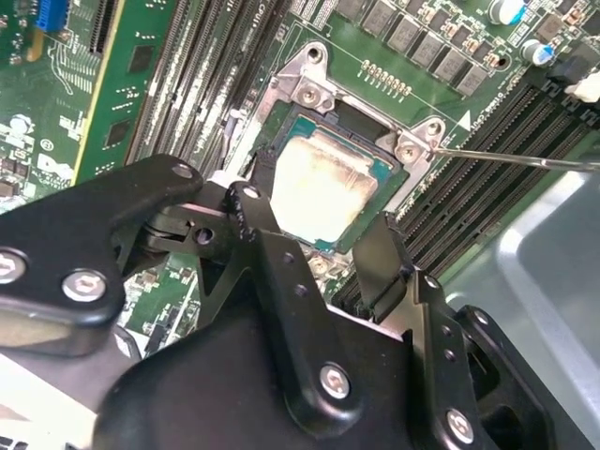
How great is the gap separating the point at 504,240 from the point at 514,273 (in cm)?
1.8

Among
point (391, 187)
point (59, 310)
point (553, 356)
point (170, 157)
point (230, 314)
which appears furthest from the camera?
point (391, 187)

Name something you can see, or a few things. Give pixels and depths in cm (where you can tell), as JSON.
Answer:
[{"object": "cpu", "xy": [323, 187], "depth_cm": 15.7}, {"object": "thin wire locking lever", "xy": [526, 160]}]

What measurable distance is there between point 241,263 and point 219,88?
0.081 m

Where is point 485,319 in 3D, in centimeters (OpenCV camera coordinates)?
(5.6, 2.9, 11.0)

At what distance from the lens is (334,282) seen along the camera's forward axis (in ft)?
0.651

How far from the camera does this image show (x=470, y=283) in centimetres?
18.5

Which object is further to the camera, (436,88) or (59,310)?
(436,88)

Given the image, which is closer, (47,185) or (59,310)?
(59,310)

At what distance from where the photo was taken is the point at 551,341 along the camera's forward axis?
0.452ft

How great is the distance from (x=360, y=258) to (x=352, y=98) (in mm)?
61

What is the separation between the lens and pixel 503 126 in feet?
0.473

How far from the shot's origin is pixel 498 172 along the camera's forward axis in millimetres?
160

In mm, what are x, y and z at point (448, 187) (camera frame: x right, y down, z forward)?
(65, -16, 161)

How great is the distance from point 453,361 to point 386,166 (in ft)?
0.296

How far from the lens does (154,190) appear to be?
9.0cm

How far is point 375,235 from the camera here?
144 millimetres

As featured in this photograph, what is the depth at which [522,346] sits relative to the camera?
0.480 ft
